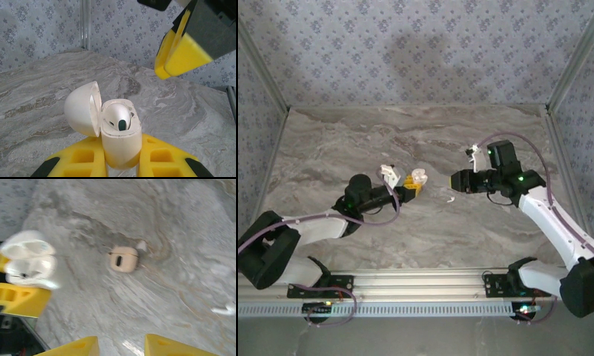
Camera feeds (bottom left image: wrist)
Estimate the distance between the camera and the held case at (29, 263). Use cm.
Answer:
14.4 centimetres
Estimate the true distance between pixel (222, 318) and the held case at (29, 263). Use cm.
Answer:
23.0 centimetres
Check whether pixel (13, 290) lies at a greater depth than pixel (135, 249). Return a boolean.
Answer:
False
which is nearer, pixel (1, 276) or pixel (222, 318)
Answer:
Pixel (1, 276)
Range to pixel (154, 298)? Use cm.
Answer:
28.8 centimetres
